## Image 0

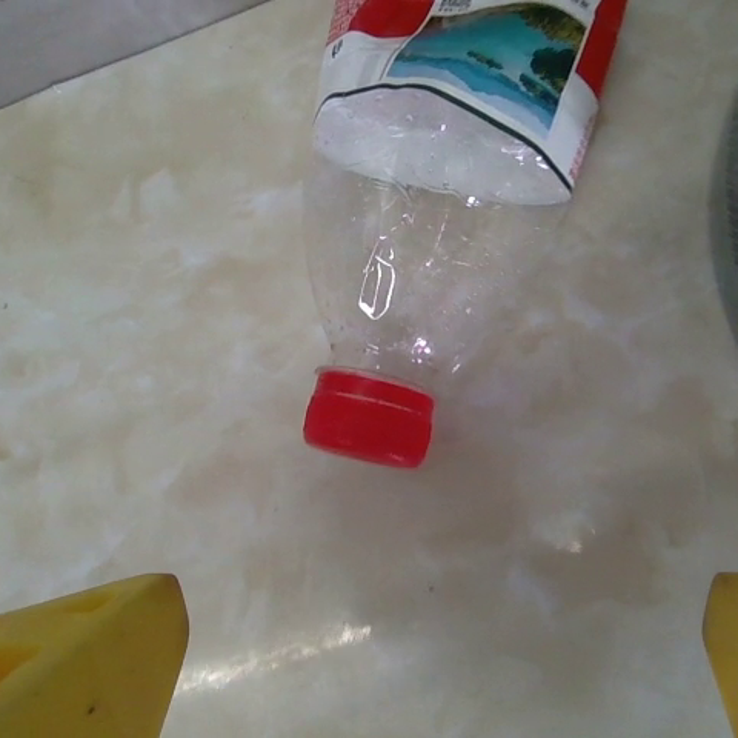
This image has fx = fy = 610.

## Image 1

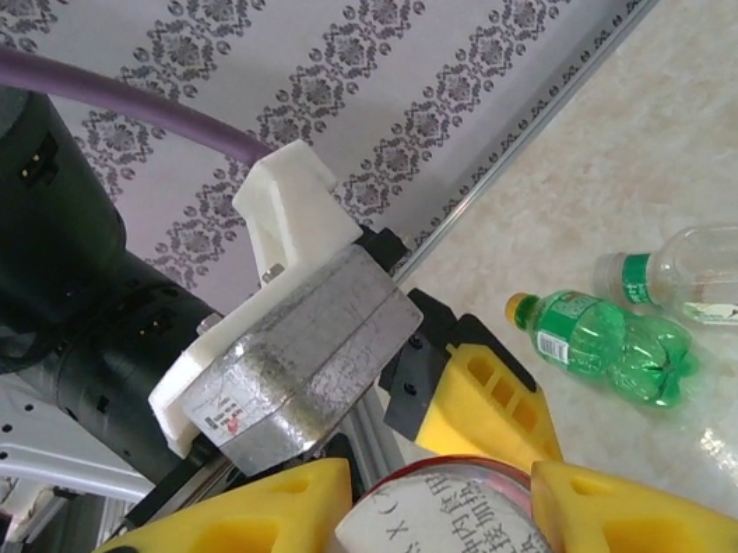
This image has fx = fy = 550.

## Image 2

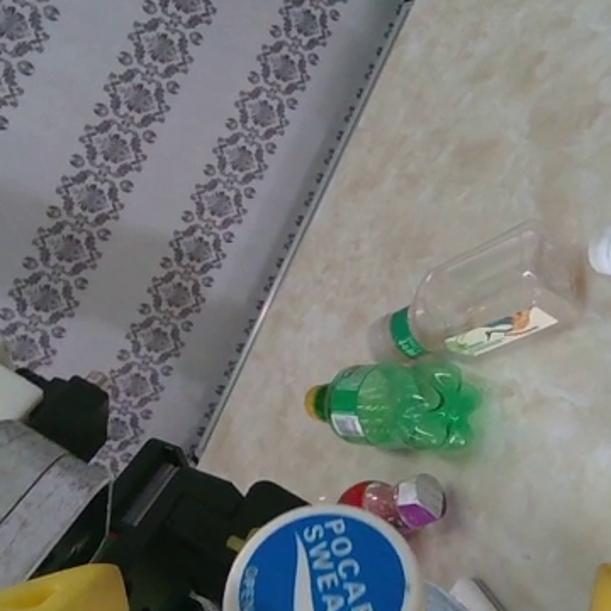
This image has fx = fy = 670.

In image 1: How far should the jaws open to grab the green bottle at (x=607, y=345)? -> Maybe 2.3 inches.
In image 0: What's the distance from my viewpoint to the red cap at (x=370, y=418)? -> Looks like 5.9 inches.
